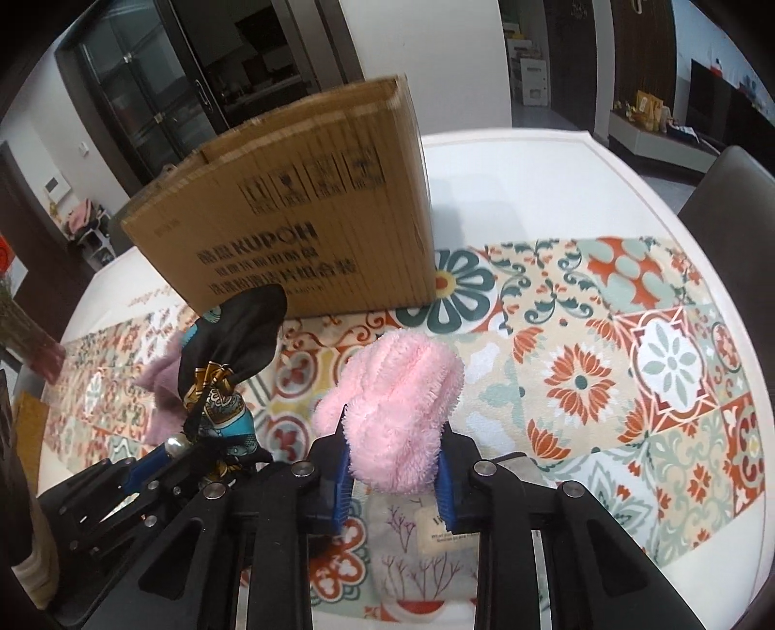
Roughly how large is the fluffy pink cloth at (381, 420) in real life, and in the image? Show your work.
Real size ~ 4.9 cm
Edge pixels: (363, 482), (408, 331)
Size in pixels = sqrt((408 - 363)**2 + (482 - 331)**2) = 158 px
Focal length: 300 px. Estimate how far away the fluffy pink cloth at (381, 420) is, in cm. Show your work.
Depth = focal length * real size / size in pixels = 300 * 4.9 / 158 = 9.3 cm
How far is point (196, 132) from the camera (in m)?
1.223
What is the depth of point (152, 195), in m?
0.182
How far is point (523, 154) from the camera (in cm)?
34.2
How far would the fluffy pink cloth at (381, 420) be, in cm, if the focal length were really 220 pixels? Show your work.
Depth = focal length * real size / size in pixels = 220 * 4.9 / 158 = 6.8 cm
